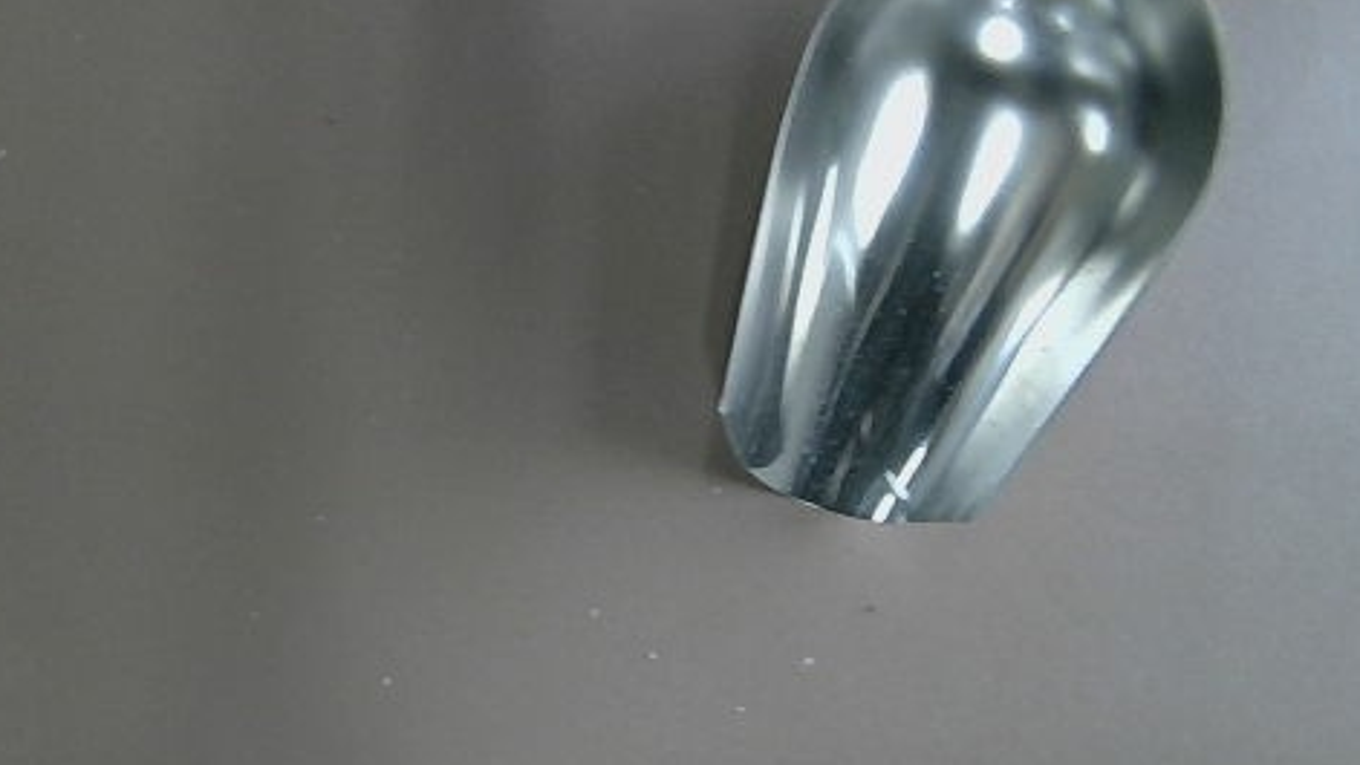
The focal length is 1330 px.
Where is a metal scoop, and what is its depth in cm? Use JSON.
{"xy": [994, 154], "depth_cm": 31.1}
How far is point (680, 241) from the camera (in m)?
0.333
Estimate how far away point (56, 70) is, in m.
0.318
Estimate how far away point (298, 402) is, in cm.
32.8
